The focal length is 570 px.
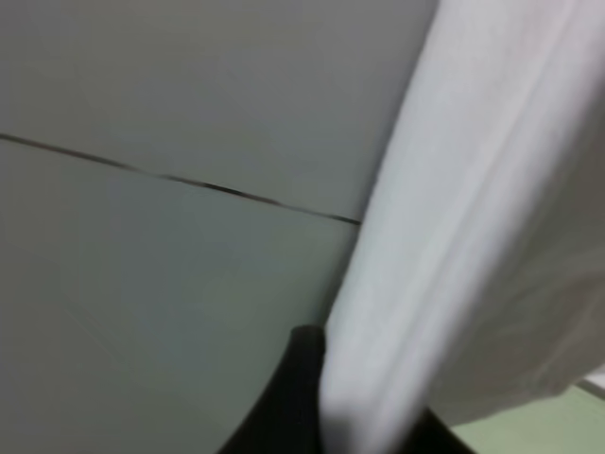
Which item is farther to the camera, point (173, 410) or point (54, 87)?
point (173, 410)

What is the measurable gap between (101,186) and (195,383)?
0.874ft

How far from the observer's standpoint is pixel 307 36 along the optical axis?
1.961ft

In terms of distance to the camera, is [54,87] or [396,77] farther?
[396,77]

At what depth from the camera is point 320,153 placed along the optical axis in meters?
0.658

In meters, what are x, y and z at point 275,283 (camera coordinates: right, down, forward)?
(-0.031, 0.071, 0.688)

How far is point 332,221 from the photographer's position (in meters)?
0.709

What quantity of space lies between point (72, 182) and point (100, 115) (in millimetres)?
65

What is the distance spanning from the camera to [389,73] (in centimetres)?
68.0

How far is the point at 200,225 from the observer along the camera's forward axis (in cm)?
60.1

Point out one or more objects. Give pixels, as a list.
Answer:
- short sleeve (474,236)

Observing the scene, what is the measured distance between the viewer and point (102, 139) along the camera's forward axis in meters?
0.514

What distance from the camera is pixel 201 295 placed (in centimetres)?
63.2

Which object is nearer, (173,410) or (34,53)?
(34,53)

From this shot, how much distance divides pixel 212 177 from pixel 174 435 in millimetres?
318

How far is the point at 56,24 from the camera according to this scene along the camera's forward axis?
0.463 meters

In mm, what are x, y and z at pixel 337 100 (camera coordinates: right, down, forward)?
(41, -138, 645)

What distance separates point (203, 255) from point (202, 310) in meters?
0.067
